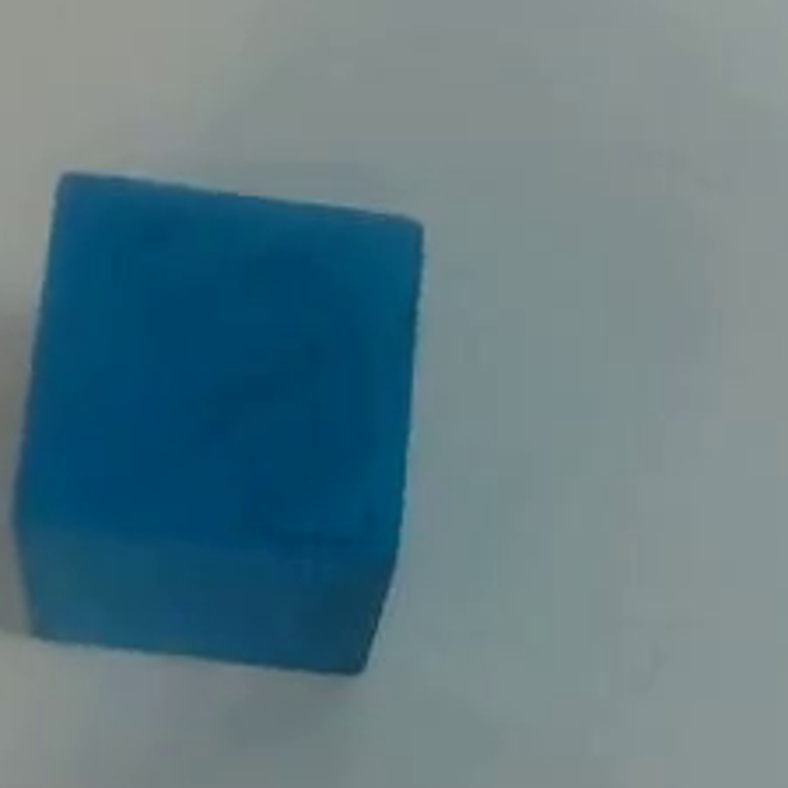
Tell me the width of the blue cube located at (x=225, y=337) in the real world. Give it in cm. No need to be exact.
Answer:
5 centimetres
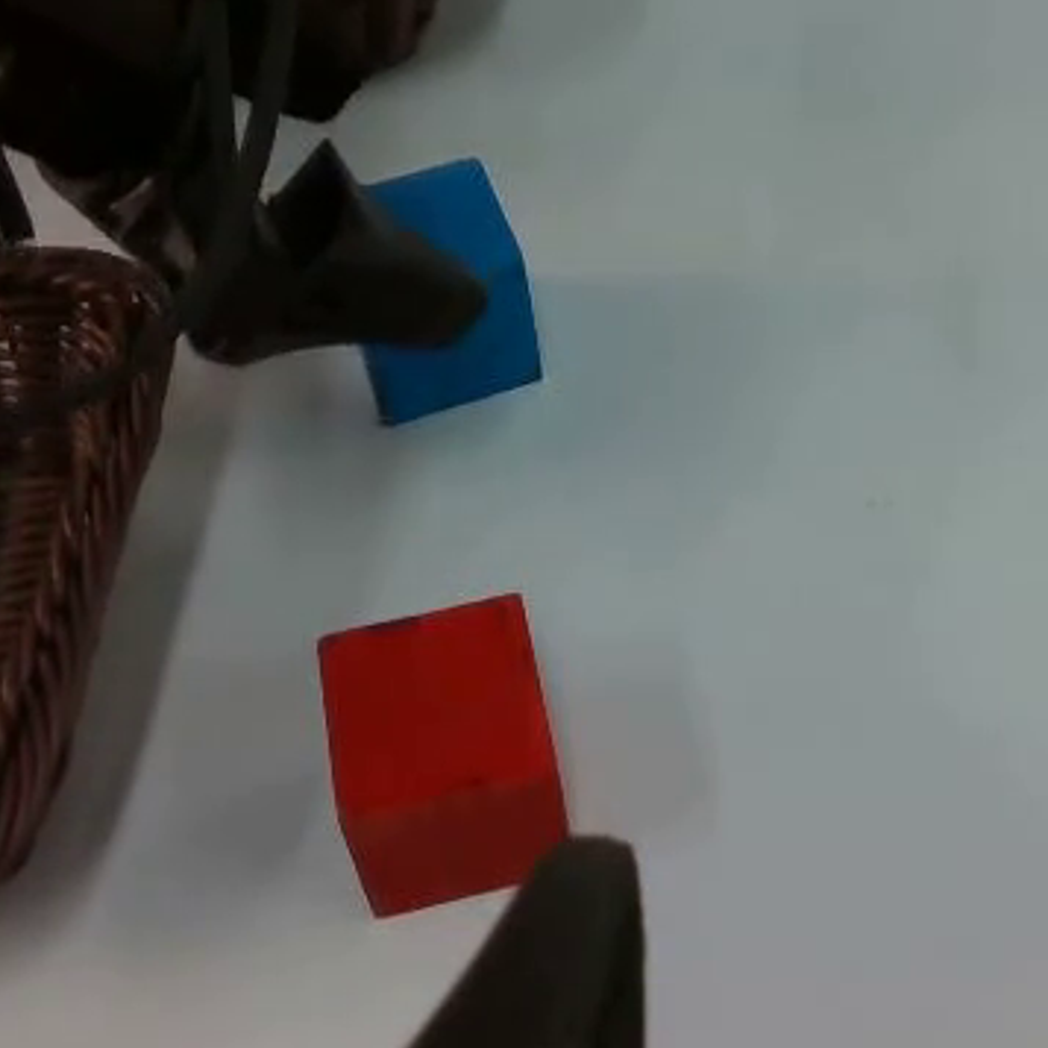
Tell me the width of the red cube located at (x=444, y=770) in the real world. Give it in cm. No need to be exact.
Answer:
5 centimetres
